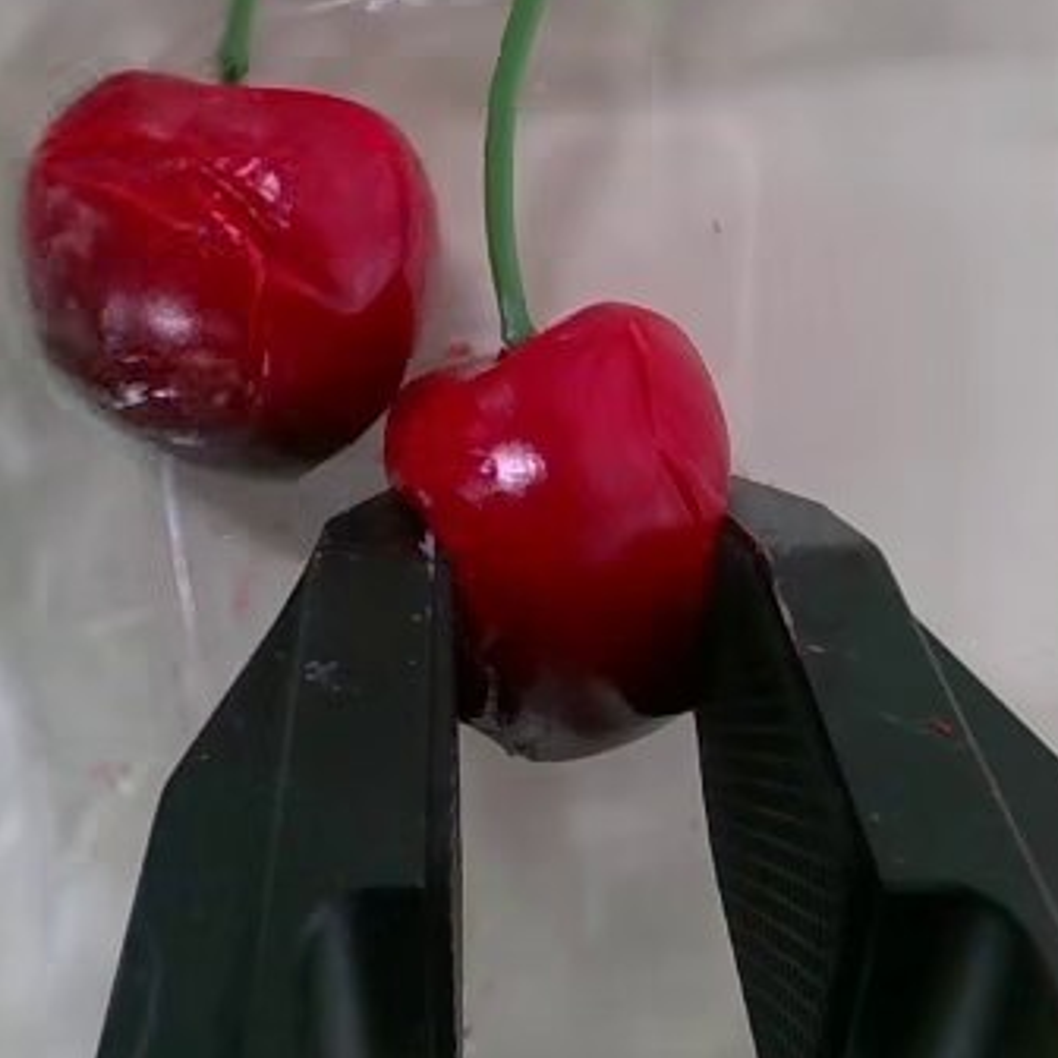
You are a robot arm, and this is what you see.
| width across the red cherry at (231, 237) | 3 centimeters. |
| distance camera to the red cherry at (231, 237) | 8 centimeters. |
